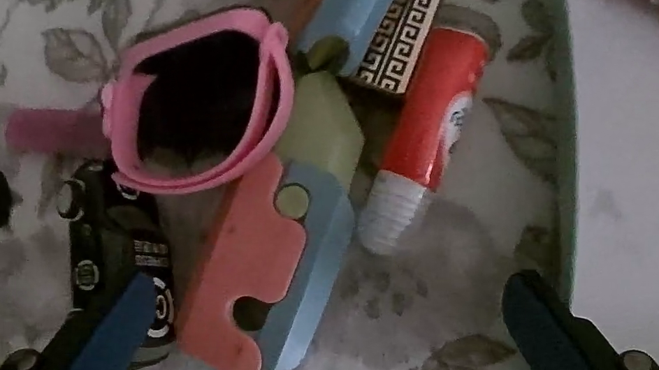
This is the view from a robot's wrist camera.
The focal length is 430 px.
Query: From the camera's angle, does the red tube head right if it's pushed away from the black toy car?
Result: yes
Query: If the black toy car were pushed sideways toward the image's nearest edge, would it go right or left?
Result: left
